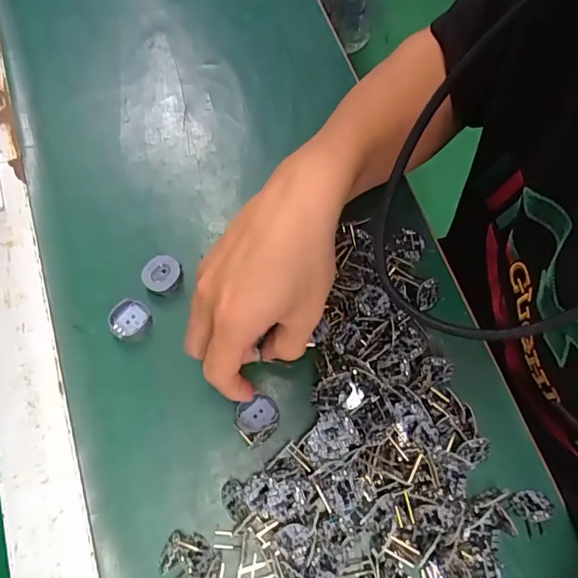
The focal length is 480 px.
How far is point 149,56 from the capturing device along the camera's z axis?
43.2cm

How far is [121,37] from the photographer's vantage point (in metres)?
0.432

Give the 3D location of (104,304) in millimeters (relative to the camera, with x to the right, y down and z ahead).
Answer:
(-135, 11, 353)

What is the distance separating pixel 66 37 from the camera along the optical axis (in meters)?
0.461

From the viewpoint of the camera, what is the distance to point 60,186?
38.6 centimetres

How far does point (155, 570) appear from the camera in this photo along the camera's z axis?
0.298 metres

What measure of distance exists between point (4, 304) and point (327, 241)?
246 mm

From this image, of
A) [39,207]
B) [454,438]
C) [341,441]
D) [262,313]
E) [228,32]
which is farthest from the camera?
[228,32]

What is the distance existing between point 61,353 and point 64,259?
2.86 inches

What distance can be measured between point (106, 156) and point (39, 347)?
0.544 ft

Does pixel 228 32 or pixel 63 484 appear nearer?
pixel 63 484

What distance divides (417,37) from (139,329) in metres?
0.305

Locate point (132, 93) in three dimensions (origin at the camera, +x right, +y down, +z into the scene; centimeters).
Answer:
(-13.5, -16.9, 41.7)

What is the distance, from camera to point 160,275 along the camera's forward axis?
1.150 ft

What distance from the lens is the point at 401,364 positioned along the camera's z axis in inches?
13.00

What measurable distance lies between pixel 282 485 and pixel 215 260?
0.142 m

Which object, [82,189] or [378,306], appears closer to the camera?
[378,306]

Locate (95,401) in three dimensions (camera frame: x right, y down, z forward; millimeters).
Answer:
(-132, 76, 327)

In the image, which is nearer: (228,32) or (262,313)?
(262,313)

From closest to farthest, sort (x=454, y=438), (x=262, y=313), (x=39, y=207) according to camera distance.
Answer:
(x=262, y=313), (x=454, y=438), (x=39, y=207)

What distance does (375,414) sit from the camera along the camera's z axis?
0.319 metres

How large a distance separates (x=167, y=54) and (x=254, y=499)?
0.379 m

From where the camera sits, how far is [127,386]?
0.333 metres
